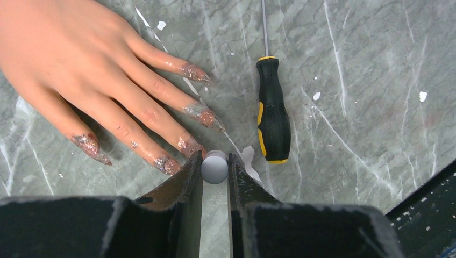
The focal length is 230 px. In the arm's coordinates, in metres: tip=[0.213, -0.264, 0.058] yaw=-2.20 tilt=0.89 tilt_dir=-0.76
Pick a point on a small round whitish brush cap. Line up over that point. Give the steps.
Small round whitish brush cap: at (214, 166)
Going straight down, the gripper lands at: (211, 150)
Gap right in the picture ≈ -0.006 m
Gap up in the picture ≈ -0.001 m
Picture right, in the arm's axes = (cos(yaw), sin(yaw)) = (cos(-2.20), sin(-2.20)) = (-0.589, -0.808)
Picture up, in the arm's axes = (-sin(yaw), cos(yaw)) = (0.808, -0.589)
Move = gap right * picture right + gap up * picture up = -0.006 * (-0.589, -0.808) + (-0.001) * (0.808, -0.589) = (0.003, 0.005) m
Goal = tip + move = (0.213, -0.264) + (0.003, 0.005) = (0.216, -0.259) m
Length of the move = sqrt(0.003^2 + 0.005^2) = 0.006 m
Lined up already (within 0.02 m)? 0.006 < 0.02, so yes
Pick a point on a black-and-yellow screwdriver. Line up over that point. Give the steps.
Black-and-yellow screwdriver: at (274, 134)
Going straight down, the gripper lands at: (211, 150)
Gap right in the picture ≈ 0.045 m
Gap up in the picture ≈ 0.014 m
Picture right, in the arm's axes = (cos(yaw), sin(yaw)) = (cos(-2.20), sin(-2.20)) = (-0.589, -0.808)
Picture up, in the arm's axes = (-sin(yaw), cos(yaw)) = (0.808, -0.589)
Move = gap right * picture right + gap up * picture up = 0.045 * (-0.589, -0.808) + 0.014 * (0.808, -0.589) = (-0.015, -0.045) m
Goal = tip + move = (0.213, -0.264) + (-0.015, -0.045) = (0.198, -0.309) m
Length of the move = sqrt((-0.015)^2 + (-0.045)^2) = 0.047 m
Lined up already (within 0.02 m)? 0.047 >= 0.02, so no
